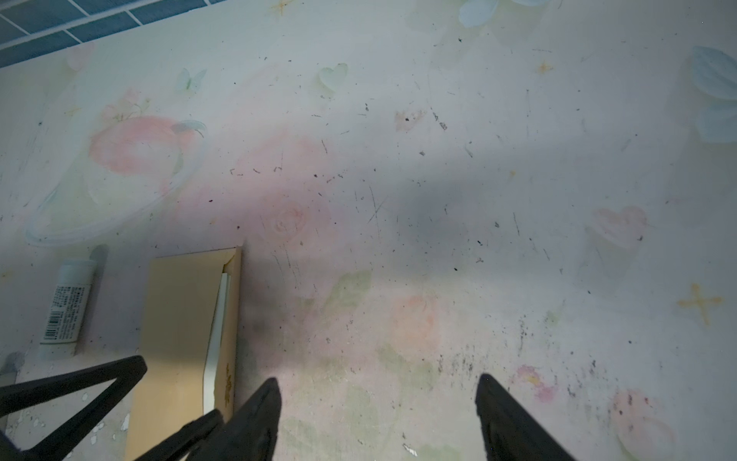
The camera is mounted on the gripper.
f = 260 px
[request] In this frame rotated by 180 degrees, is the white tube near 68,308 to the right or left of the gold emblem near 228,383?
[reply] Right.
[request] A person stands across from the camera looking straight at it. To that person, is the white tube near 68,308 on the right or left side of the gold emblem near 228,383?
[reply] Right.
